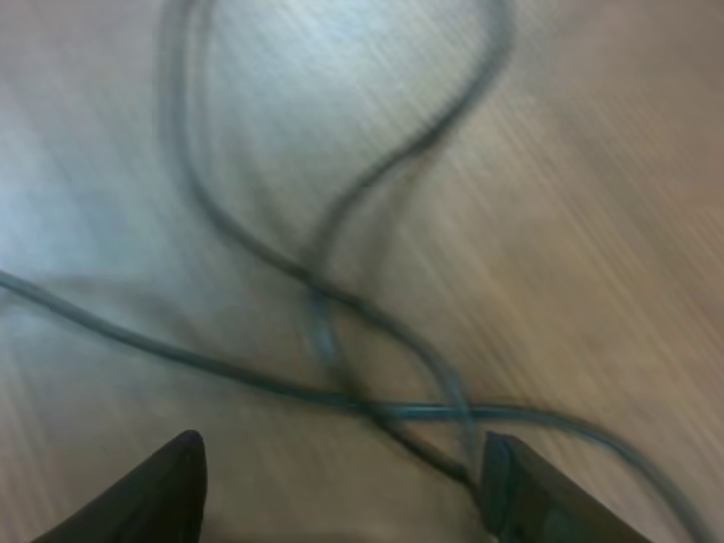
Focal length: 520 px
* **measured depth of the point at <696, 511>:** 13 centimeters.
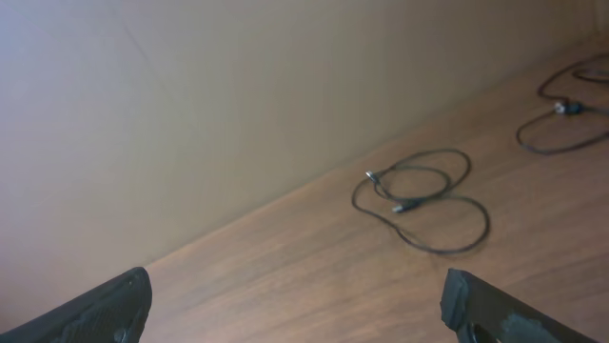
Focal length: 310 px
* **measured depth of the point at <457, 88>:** 59 centimeters.
